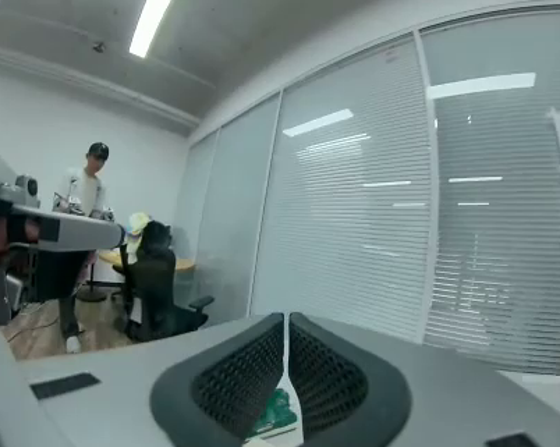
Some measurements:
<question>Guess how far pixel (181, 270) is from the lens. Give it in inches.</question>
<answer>About 71.8 in.</answer>
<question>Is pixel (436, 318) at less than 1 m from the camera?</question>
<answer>Yes</answer>
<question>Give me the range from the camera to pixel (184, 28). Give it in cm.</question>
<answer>I'd estimate 195.9 cm.</answer>
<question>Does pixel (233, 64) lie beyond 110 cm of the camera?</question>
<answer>Yes</answer>
